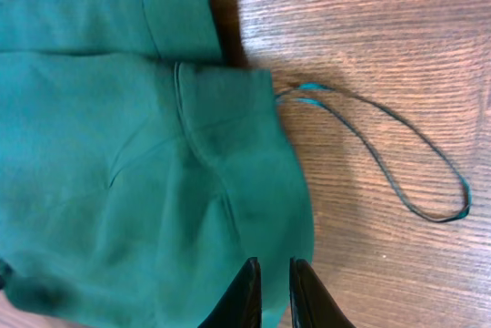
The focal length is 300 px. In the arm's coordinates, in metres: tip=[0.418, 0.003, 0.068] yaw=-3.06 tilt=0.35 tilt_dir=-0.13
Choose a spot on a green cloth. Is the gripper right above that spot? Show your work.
Green cloth: pixel (150, 186)
Going straight down, the gripper lands at: (330, 178)
Offset right in the image: about -0.114 m
Offset up in the image: about -0.017 m
Image right, in the arm's axes = (cos(yaw), sin(yaw)) = (cos(-3.06), sin(-3.06)) = (-0.997, -0.082)
Image up, in the arm's axes = (-sin(yaw), cos(yaw)) = (0.082, -0.997)
Move = offset right * image right + offset up * image up = -0.114 * (-0.997, -0.082) + (-0.017) * (0.082, -0.997) = (0.112, 0.026) m
New position = tip + move = (0.418, 0.003) + (0.112, 0.026) = (0.530, 0.029) m
Length of the move = sqrt(0.112^2 + 0.026^2) = 0.115 m
Lined up (within 0.02 m)? 0.115 >= 0.02, so no
